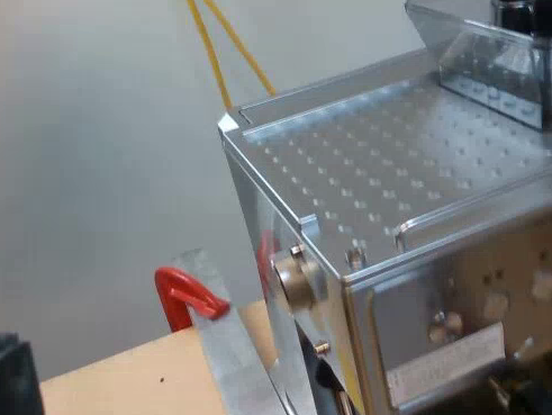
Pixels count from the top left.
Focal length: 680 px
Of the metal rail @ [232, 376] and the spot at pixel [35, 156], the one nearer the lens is the metal rail @ [232, 376].
